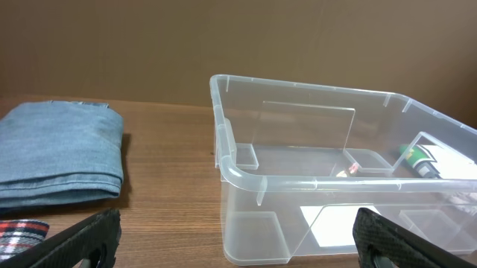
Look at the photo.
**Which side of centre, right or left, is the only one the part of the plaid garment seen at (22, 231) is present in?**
left

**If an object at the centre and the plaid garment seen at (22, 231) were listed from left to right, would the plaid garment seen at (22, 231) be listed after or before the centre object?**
before

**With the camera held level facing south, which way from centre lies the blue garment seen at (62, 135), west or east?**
east

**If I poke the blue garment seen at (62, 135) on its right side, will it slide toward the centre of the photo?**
no

